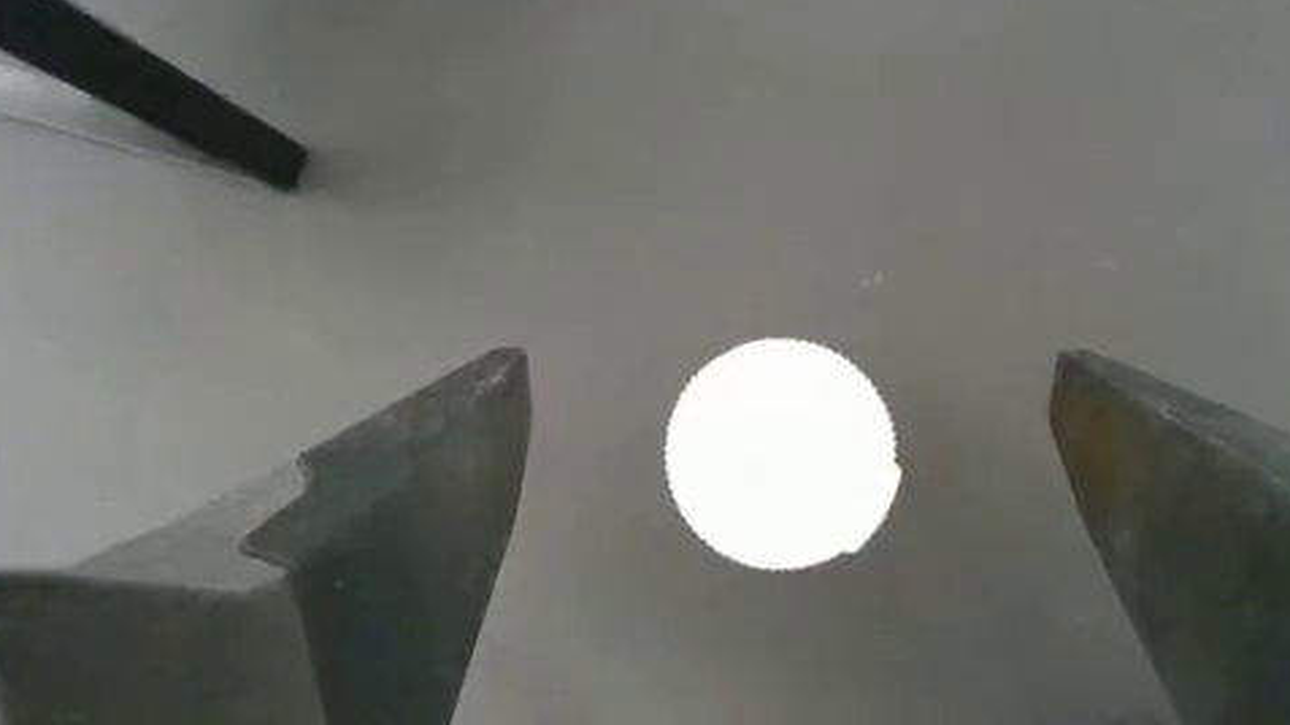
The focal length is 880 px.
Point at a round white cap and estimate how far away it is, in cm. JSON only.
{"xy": [780, 453], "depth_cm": 10.5}
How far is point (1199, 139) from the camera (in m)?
0.169
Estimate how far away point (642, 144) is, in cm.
18.2
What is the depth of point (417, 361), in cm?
17.7
